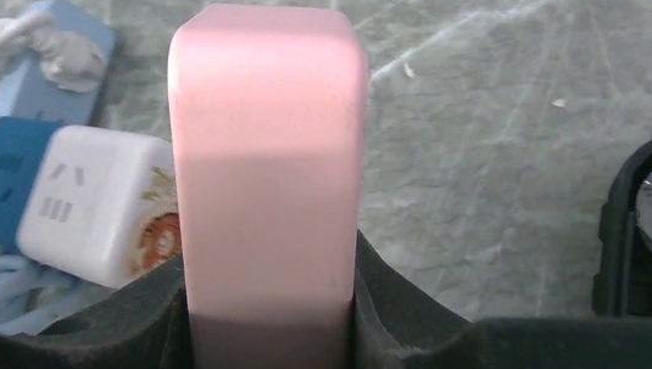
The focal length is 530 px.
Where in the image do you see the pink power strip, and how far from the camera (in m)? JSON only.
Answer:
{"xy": [268, 154], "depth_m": 0.075}

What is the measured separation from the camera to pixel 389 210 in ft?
0.891

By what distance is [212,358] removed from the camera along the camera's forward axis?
3.65 inches

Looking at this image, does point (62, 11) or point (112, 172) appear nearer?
point (112, 172)

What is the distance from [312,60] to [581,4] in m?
0.258

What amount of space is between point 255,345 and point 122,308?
2.3 centimetres

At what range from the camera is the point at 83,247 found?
0.610ft

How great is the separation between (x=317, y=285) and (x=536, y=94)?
224mm

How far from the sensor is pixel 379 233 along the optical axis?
270 mm

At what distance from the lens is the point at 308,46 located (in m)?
0.071

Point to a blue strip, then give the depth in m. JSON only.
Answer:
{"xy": [28, 93], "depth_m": 0.256}

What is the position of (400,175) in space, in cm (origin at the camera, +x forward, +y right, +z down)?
(27.4, 3.8, -0.5)

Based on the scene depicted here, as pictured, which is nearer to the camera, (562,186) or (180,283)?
(180,283)

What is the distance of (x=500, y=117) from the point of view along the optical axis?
0.272 metres

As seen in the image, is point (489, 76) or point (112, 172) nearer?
point (112, 172)

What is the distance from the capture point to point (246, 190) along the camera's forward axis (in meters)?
0.078

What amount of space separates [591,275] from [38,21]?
0.958ft

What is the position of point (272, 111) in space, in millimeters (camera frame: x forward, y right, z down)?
(72, -7, -10)

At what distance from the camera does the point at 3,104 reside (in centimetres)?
25.0
